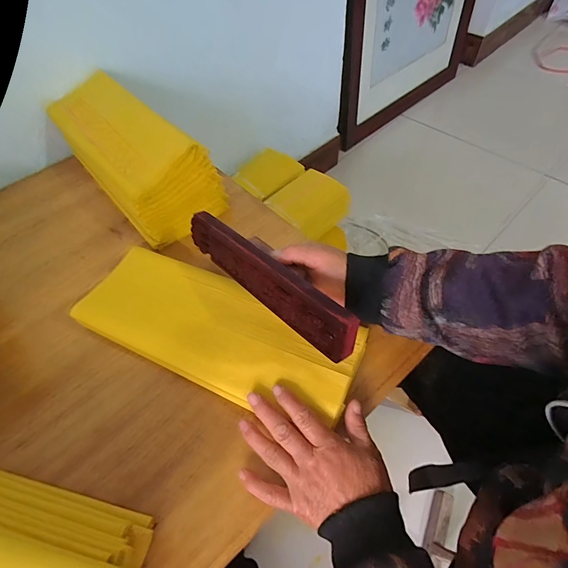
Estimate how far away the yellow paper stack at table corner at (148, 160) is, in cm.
55.0
